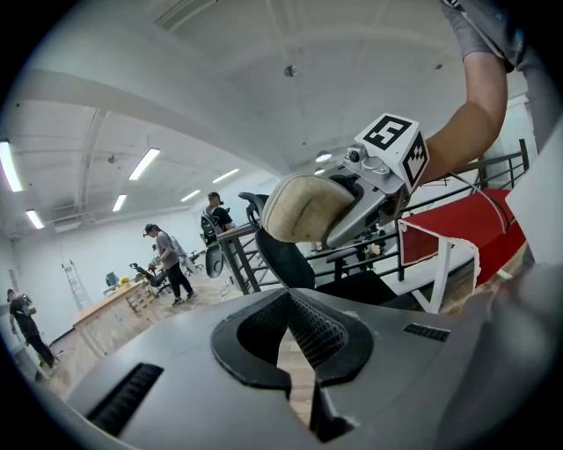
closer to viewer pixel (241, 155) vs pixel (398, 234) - Pixel (398, 234).
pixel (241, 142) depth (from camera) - 7.3 feet.
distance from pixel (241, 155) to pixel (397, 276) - 10.7 feet.
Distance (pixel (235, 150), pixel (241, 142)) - 0.6 feet.
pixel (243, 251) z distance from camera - 4.7 feet.
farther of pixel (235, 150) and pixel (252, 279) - Pixel (235, 150).
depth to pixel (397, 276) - 4.1 feet.
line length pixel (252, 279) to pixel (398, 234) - 5.3 feet.
